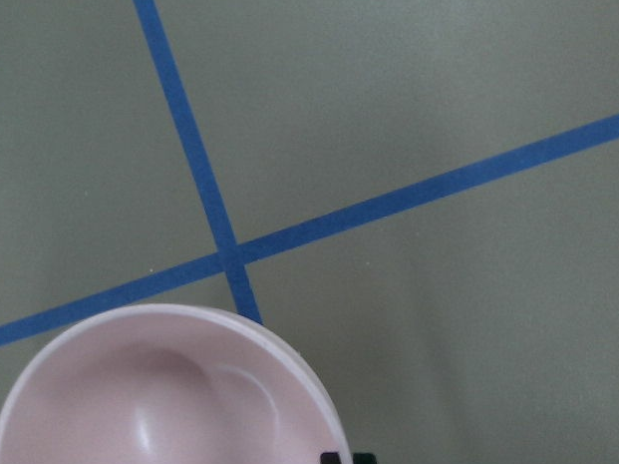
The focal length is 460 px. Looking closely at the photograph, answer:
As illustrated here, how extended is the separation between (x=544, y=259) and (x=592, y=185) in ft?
0.121

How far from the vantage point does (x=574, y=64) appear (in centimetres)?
19.4

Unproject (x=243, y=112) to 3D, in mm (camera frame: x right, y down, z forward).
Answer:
(-31, -56, 215)

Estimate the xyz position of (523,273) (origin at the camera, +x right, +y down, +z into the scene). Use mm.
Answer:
(92, 18, 197)

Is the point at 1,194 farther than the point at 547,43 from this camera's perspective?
Yes

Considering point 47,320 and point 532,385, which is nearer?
point 532,385

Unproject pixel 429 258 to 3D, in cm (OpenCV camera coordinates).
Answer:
(5.3, 1.2, 20.3)

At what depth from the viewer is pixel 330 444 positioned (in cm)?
17.7

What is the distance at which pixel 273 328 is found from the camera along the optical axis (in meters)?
0.213

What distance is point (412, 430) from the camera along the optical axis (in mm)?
205

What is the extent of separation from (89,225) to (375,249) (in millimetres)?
140

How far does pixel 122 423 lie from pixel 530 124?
0.211m

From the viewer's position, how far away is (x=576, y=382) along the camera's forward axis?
194mm

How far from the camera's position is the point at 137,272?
0.729ft

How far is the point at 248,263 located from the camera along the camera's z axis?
0.215m

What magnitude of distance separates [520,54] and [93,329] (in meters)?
0.206

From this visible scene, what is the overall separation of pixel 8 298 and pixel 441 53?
0.789ft

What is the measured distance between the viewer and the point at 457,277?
0.201 meters

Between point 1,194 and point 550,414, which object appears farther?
point 1,194

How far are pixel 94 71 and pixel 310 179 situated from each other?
0.397 ft

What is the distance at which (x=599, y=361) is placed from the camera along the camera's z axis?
19.3cm
